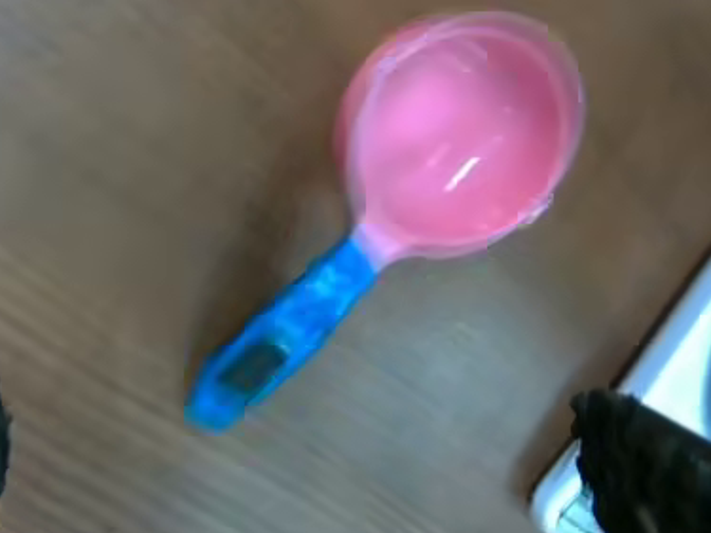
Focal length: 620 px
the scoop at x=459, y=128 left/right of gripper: right
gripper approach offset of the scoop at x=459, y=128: 5.4 inches
